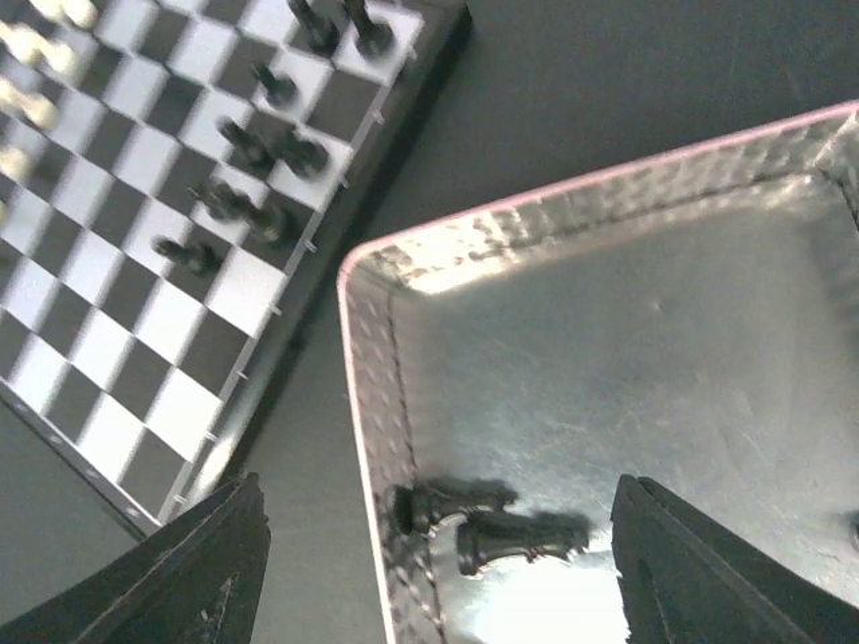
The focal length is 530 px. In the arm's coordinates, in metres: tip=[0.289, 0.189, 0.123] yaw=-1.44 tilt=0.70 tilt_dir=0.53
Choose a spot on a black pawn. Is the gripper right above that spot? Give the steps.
Black pawn: at (282, 90)
Going straight down, the gripper lands at: (527, 462)
Offset right in the picture ≈ -0.101 m
Offset up in the picture ≈ 0.163 m
Picture right, in the arm's axes = (cos(yaw), sin(yaw)) = (cos(-1.44), sin(-1.44)) = (0.130, -0.991)
Picture up, in the arm's axes = (-sin(yaw), cos(yaw)) = (0.991, 0.130)
Move = offset right · picture right + offset up · picture up = -0.101 · (0.130, -0.991) + 0.163 · (0.991, 0.130) = (0.148, 0.121) m
Goal = tip + move = (0.289, 0.189) + (0.148, 0.121) = (0.437, 0.310) m
Distance to move = √(0.148² + 0.121²) = 0.191 m
Lined up (within 0.02 m)? 0.191 ≥ 0.02, so no
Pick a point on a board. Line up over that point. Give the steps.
Board: at (144, 365)
Going straight down, the gripper lands at: (527, 462)
Offset right in the picture ≈ -0.178 m
Offset up in the picture ≈ 0.041 m
Picture right, in the arm's axes = (cos(yaw), sin(yaw)) = (cos(-1.44), sin(-1.44)) = (0.130, -0.991)
Picture up, in the arm's axes = (-sin(yaw), cos(yaw)) = (0.991, 0.130)
Move = offset right · picture right + offset up · picture up = -0.178 · (0.130, -0.991) + 0.041 · (0.991, 0.130) = (0.017, 0.182) m
Goal = tip + move = (0.289, 0.189) + (0.017, 0.182) = (0.306, 0.371) m
Distance to move = √(0.017² + 0.182²) = 0.183 m
Lined up before moving (within 0.02 m)? 0.183 ≥ 0.02, so no
